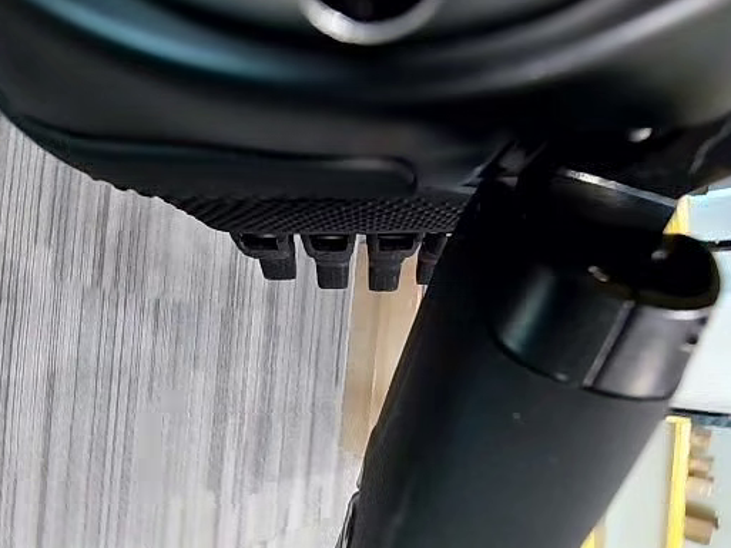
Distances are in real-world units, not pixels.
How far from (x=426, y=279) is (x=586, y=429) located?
0.127 m

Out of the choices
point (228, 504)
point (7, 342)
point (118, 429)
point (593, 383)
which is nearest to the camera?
point (593, 383)

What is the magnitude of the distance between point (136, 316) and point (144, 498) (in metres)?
0.286

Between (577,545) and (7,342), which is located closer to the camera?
(577,545)

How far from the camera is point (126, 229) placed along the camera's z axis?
0.649m

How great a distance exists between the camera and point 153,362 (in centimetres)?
66.7

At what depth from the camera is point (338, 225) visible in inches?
3.94

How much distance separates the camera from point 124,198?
2.131 ft

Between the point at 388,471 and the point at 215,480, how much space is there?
804 millimetres

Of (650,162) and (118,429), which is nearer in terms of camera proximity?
(650,162)

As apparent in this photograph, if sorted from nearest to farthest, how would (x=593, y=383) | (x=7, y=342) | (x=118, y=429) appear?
(x=593, y=383), (x=7, y=342), (x=118, y=429)

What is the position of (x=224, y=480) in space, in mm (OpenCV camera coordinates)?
(-257, 376, 753)

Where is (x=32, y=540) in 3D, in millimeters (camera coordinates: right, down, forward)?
(-436, 348, 529)

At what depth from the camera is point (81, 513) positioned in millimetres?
577

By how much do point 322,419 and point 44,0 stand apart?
982 millimetres

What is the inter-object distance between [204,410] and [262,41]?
78.1 cm

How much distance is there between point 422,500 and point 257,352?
0.805m

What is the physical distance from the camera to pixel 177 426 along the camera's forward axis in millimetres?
692

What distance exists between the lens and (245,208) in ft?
0.290

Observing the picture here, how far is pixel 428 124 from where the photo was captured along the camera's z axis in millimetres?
53

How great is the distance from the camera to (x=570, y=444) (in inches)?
2.10

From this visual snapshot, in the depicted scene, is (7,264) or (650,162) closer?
(650,162)

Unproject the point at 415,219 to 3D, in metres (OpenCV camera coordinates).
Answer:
(0.011, -0.012, 0.099)
